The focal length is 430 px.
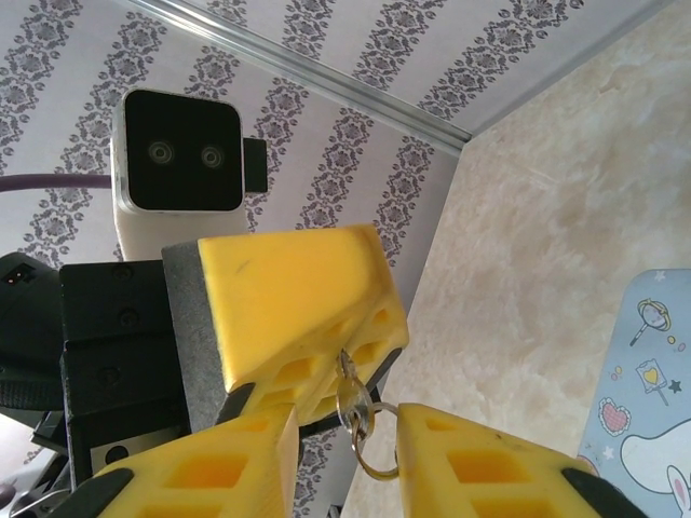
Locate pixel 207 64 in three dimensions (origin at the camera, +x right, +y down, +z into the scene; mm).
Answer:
(-249, -360, 762)

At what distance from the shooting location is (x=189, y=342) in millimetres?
106

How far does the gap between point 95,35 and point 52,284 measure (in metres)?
0.738

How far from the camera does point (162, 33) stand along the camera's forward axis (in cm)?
74.8

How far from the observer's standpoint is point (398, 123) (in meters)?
0.825

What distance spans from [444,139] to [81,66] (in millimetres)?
660

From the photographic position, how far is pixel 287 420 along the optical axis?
8.3cm

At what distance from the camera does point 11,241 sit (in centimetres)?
68.6

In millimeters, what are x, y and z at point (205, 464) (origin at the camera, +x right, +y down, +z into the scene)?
(-24, 34, 72)

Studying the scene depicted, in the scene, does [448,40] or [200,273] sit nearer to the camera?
[200,273]

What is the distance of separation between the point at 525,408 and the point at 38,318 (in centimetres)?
37.4

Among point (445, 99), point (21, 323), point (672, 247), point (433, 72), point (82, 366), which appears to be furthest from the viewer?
point (445, 99)

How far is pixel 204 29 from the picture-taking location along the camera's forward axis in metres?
0.750

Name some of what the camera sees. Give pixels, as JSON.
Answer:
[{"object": "thin wire ring", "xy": [364, 459]}]

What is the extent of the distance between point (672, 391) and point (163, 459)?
214 mm

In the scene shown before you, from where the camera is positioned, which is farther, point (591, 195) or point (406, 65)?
point (406, 65)

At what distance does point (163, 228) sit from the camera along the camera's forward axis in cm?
15.5

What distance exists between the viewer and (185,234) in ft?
0.520
